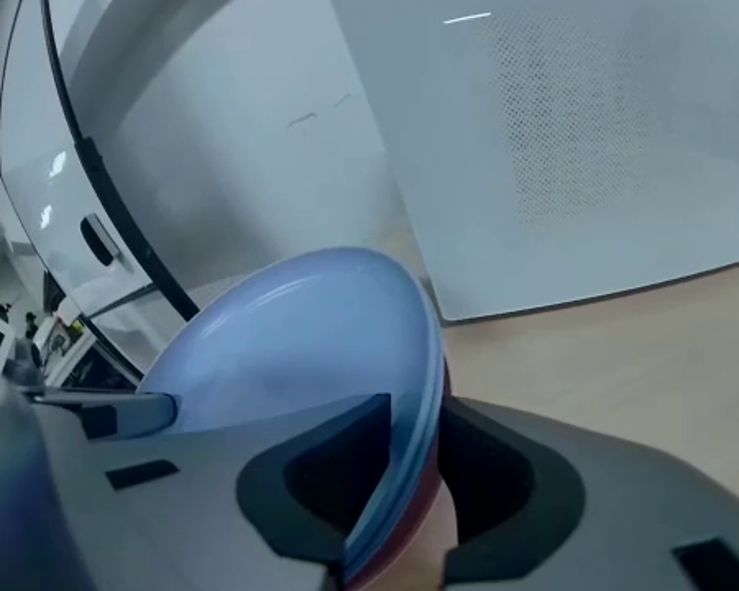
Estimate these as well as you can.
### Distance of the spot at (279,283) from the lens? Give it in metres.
It's 0.229m away.

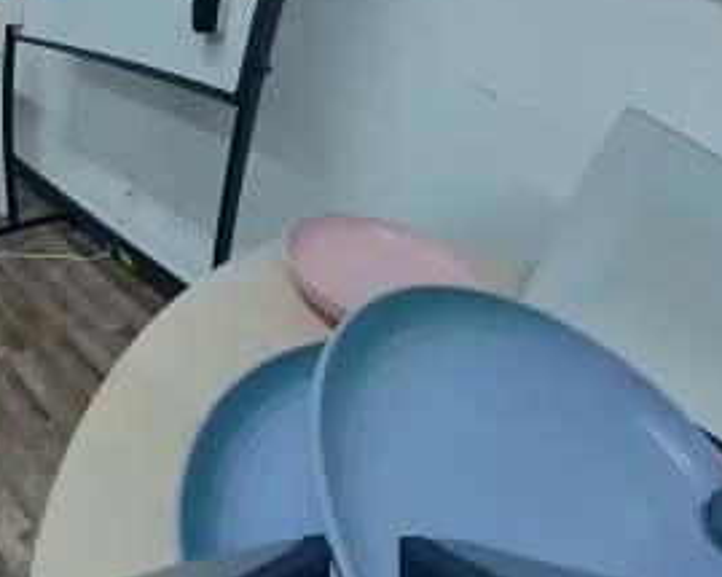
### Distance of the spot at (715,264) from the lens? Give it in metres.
It's 0.316m away.

